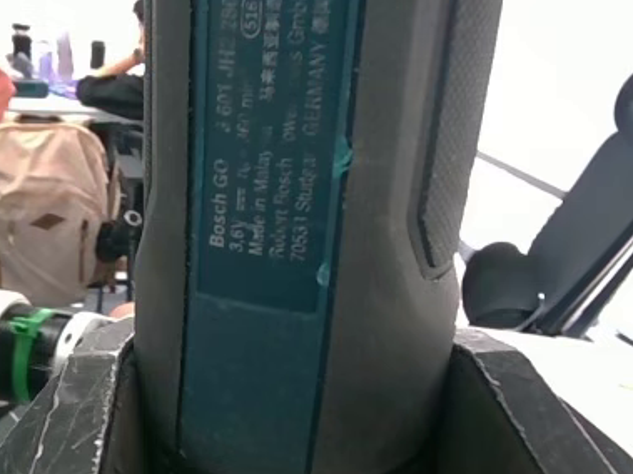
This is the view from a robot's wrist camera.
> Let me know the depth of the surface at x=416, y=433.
about 7.7 cm
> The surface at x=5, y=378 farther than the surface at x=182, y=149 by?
about 28.1 cm
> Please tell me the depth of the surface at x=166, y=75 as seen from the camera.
about 6.2 cm
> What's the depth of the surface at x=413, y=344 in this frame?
about 7.0 cm
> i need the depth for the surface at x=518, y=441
about 6.5 cm
